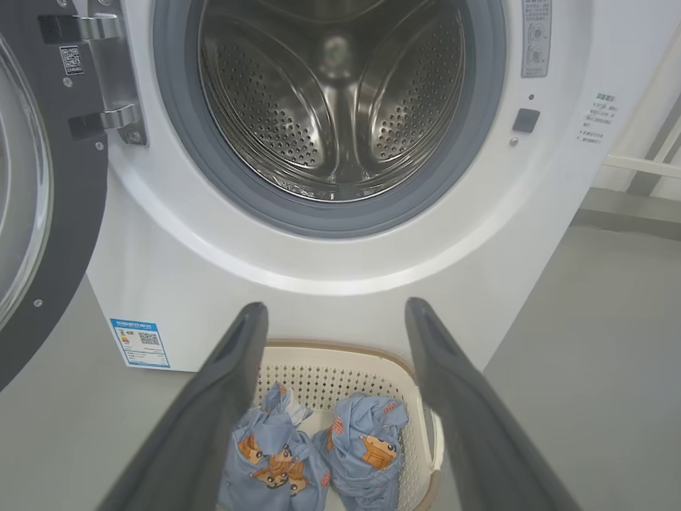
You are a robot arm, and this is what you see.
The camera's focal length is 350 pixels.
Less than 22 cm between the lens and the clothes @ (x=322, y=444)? No.
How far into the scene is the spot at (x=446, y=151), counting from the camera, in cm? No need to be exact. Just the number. 36
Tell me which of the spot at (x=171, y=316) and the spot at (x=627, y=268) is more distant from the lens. spot at (x=627, y=268)
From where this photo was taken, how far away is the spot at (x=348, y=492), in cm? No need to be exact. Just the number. 43
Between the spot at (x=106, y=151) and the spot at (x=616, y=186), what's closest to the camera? spot at (x=106, y=151)
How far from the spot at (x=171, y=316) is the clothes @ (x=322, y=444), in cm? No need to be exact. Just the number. 27
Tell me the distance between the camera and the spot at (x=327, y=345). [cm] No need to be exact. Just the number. 49
